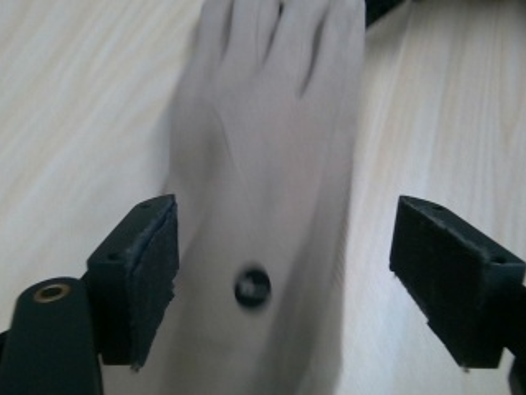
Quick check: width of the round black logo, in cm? roughly 1.4 centimeters
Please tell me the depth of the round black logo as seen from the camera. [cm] roughly 14.8 centimeters
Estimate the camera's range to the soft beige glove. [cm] roughly 18.8 centimeters
